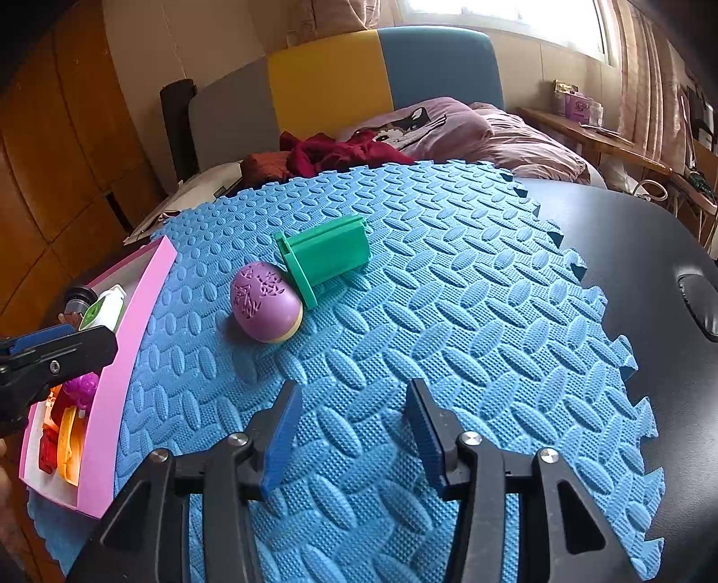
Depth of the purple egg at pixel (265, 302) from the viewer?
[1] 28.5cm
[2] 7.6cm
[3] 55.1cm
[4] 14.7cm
[4]
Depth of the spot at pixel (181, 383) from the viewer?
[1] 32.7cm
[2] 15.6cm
[2]
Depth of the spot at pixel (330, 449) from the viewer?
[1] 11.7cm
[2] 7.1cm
[1]
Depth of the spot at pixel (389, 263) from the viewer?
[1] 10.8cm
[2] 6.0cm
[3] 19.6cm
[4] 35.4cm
[3]
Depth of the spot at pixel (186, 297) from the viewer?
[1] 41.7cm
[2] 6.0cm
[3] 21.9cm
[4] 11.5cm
[3]
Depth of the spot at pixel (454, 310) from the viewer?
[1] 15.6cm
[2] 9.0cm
[1]
